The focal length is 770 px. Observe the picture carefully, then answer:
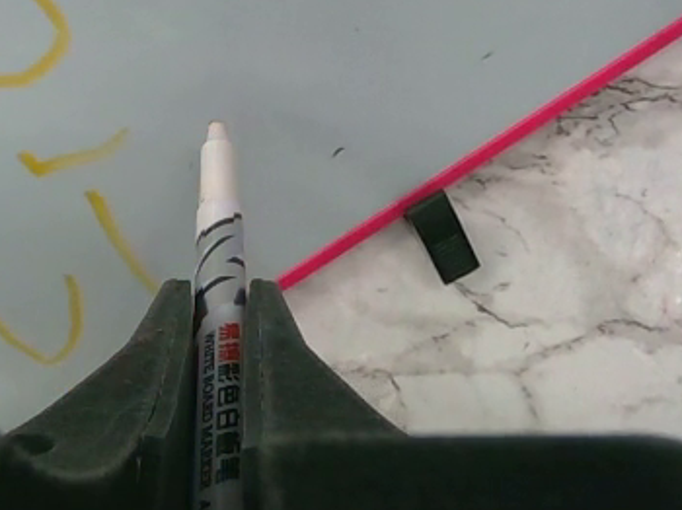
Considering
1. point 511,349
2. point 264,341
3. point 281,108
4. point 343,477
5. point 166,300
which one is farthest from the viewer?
point 511,349

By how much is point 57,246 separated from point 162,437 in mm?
141

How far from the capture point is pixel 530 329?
0.848ft

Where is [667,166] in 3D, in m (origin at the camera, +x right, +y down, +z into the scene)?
(0.104, -0.029, 0.255)

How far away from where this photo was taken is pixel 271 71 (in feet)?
0.67

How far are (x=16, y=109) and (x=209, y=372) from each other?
0.10 m

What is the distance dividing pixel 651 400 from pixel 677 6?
0.396 feet

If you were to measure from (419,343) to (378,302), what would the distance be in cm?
1.9

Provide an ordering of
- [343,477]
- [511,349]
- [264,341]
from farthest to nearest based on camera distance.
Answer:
[511,349], [264,341], [343,477]

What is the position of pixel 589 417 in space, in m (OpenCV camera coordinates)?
(0.077, 0.051, 0.254)

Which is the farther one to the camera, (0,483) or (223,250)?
(223,250)

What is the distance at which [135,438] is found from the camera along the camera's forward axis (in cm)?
7.9

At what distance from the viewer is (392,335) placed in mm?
266

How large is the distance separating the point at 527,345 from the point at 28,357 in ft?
0.52

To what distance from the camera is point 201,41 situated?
0.19m

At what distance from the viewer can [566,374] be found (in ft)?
0.84

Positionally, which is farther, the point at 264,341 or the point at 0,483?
the point at 264,341

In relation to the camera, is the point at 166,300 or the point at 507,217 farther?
the point at 507,217

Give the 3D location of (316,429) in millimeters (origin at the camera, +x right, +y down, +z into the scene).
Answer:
(-3, 19, 83)

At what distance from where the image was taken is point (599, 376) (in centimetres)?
25.4

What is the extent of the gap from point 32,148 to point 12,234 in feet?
0.09

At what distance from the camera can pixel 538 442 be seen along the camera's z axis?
0.04m

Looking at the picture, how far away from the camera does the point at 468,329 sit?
0.860 feet
